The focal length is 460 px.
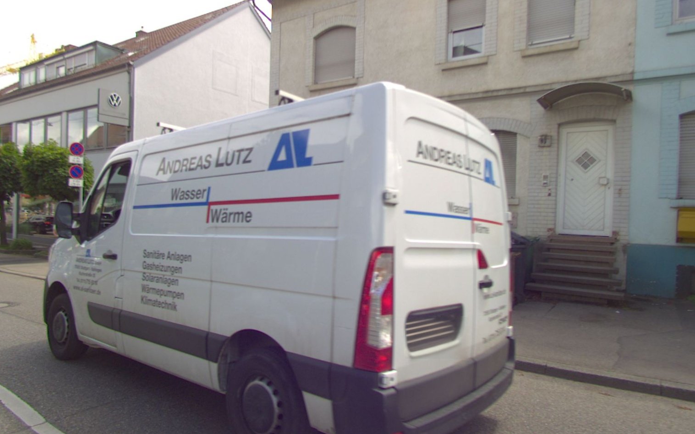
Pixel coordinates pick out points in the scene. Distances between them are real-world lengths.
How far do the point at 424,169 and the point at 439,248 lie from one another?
39cm

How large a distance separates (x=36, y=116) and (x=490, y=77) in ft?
83.9

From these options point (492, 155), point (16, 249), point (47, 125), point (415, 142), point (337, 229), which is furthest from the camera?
point (47, 125)

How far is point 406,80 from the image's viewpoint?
7.77 feet

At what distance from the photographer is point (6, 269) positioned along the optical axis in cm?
1224

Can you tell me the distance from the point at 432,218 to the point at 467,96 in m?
0.57

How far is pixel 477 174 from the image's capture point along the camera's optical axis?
2.07 metres

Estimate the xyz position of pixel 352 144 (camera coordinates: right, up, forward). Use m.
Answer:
(0.03, 0.38, 2.50)

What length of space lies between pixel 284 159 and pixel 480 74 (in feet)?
4.11

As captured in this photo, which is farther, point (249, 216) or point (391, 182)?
point (249, 216)

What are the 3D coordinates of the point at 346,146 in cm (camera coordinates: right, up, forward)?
(-1, 38, 252)

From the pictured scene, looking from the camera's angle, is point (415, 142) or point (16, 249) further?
point (16, 249)

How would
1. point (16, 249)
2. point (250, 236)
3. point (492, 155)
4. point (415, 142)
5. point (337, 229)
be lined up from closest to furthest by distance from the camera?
point (492, 155), point (415, 142), point (337, 229), point (250, 236), point (16, 249)

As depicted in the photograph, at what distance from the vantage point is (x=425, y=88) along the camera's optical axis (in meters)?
2.28

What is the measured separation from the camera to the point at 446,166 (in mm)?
2147

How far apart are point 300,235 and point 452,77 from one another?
1.11 metres

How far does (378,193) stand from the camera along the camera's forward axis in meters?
2.32

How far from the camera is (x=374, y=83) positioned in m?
2.49

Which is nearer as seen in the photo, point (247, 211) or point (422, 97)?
point (422, 97)

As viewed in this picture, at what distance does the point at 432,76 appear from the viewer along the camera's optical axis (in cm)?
226

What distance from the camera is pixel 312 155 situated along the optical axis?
2.67 meters

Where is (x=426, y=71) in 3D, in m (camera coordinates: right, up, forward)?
(0.39, 0.70, 2.31)

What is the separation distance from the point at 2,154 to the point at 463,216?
20.5m
